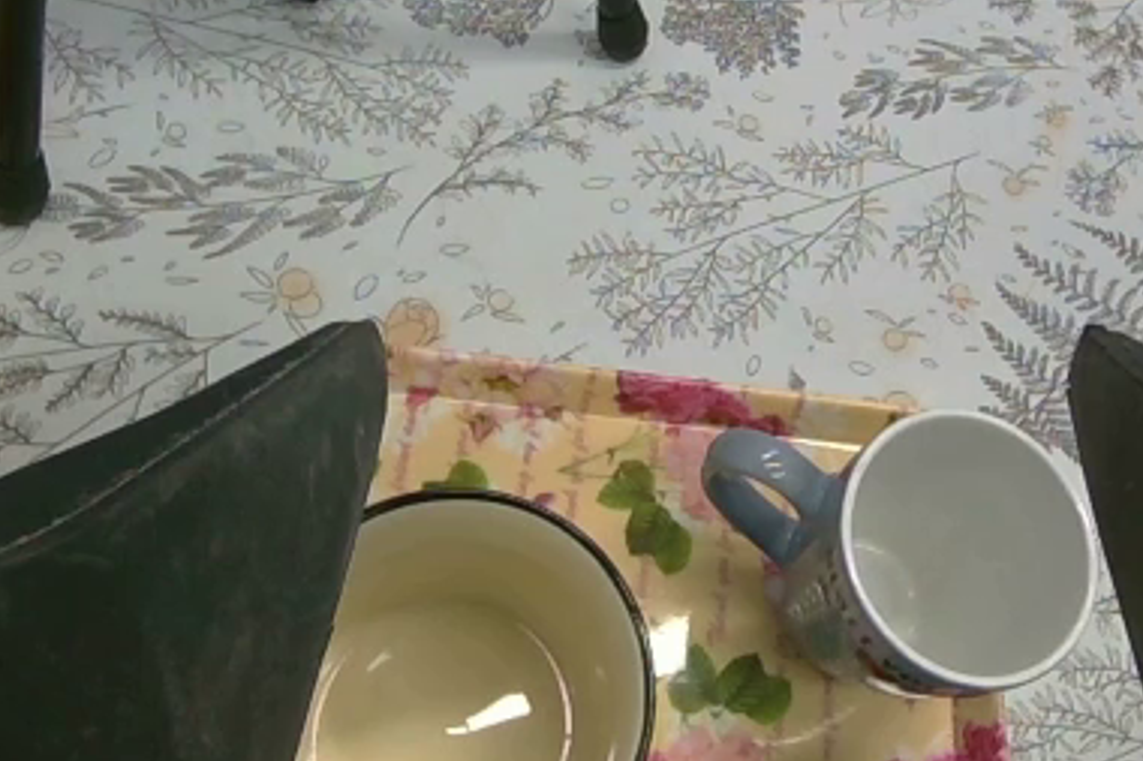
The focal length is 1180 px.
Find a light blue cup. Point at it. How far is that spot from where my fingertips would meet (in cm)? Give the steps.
Where the fingertips would meet: at (729, 355), depth ≈ 14.9 cm
Light blue cup: at (939, 563), depth ≈ 33.7 cm
Ahead = object depth - fingertip depth = 33.7 - 14.9 = 18.8 cm
Right of the fingertips ≈ 5.8 cm
Down from the fingertips ≈ 8.3 cm
Total distance = √(ahead² + right² + down²) = √(18.8² + 5.8² + 8.3²) = 21.4 cm
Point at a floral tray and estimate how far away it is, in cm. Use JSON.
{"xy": [759, 735], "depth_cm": 33.9}
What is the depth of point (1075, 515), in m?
0.30
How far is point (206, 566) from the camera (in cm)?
10.0
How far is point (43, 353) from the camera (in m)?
0.34
